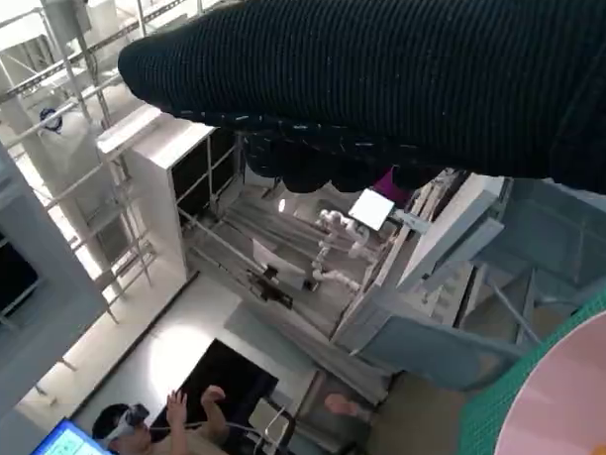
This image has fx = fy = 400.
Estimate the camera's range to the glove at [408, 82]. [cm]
6.5

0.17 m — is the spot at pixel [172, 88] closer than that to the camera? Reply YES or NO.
YES

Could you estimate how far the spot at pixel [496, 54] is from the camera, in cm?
6.0

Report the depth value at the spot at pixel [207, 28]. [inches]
3.0

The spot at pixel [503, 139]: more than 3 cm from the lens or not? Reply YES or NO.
YES

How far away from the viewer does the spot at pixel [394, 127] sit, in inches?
2.7

